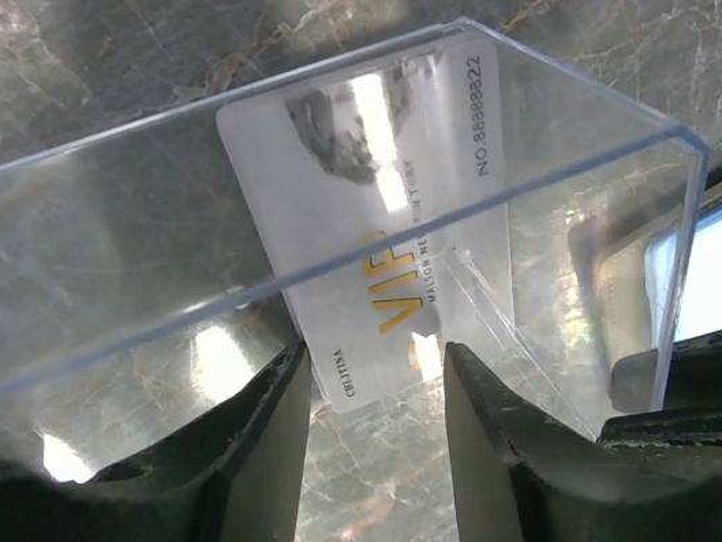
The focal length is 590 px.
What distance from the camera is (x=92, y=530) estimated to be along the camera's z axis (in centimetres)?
4.3

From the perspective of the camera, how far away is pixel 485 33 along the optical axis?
12.0 cm

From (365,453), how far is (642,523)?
157 mm

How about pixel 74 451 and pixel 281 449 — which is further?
pixel 74 451

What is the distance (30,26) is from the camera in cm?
10.0

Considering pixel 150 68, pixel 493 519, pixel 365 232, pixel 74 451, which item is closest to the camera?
pixel 493 519

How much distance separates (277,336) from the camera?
0.152 meters

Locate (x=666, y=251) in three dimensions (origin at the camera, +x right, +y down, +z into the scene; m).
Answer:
(0.087, -0.005, 0.164)

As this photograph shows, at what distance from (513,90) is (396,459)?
12.7 cm

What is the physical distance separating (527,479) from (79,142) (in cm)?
9.7

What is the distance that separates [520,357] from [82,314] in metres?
0.121

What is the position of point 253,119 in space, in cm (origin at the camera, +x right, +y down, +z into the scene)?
(-2.1, -3.0, 11.7)

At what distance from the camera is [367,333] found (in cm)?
15.2

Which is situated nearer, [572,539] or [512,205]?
[572,539]

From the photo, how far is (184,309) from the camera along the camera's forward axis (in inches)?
5.50

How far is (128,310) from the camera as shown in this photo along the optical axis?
0.135 m

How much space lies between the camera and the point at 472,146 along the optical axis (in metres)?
0.130

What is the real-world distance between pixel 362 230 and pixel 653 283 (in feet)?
0.306

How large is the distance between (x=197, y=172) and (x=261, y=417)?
53 millimetres

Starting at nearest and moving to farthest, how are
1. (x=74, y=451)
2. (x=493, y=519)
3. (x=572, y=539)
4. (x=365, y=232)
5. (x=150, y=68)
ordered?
(x=572, y=539) < (x=493, y=519) < (x=150, y=68) < (x=365, y=232) < (x=74, y=451)

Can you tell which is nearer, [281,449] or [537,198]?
[281,449]

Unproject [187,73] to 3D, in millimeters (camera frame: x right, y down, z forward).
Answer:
(-32, -36, 111)

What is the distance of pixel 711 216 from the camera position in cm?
15.9
